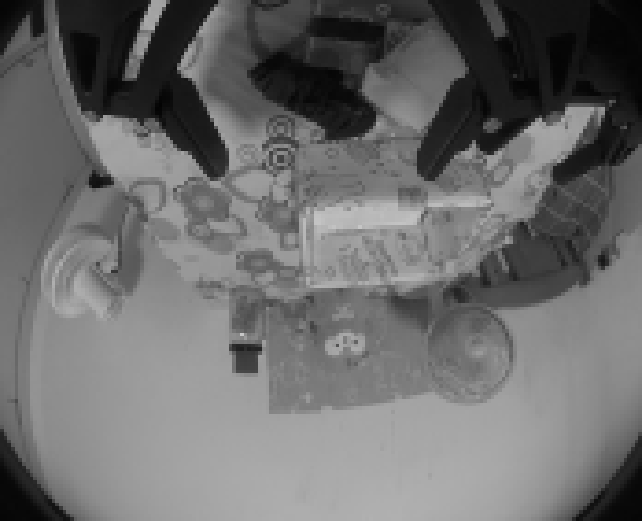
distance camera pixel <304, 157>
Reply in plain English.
Measured from the camera, pixel <304, 157> is 22.8 cm away.
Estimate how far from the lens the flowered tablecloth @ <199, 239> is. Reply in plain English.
From the lens, the flowered tablecloth @ <199, 239> is about 36.0 cm away.
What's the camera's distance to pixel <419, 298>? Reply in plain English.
Pixel <419, 298> is at a depth of 62.9 cm.
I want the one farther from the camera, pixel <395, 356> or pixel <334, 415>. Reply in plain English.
In terms of distance to the camera, between pixel <395, 356> and pixel <334, 415> the larger belongs to pixel <395, 356>.
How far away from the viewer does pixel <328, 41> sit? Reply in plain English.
Pixel <328, 41> sits 13.7 cm from the camera.
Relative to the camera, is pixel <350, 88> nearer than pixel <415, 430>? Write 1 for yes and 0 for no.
1
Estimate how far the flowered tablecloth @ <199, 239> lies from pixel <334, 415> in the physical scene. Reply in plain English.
The real-world distance between pixel <334, 415> and the flowered tablecloth @ <199, 239> is approximately 49.3 cm.
